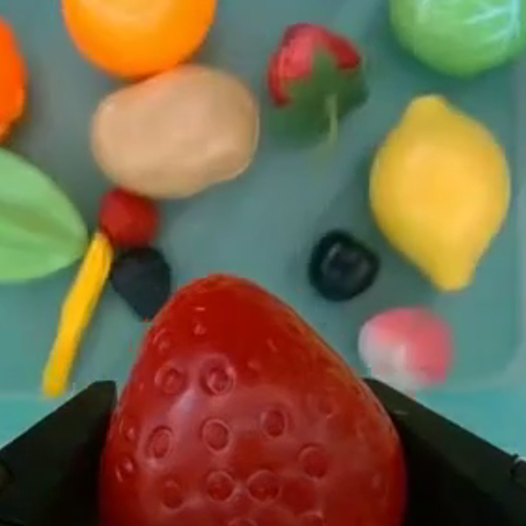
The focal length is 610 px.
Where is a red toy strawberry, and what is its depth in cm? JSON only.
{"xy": [316, 66], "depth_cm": 20.0}
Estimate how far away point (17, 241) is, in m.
0.205
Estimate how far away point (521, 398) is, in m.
0.221
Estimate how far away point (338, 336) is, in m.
0.226
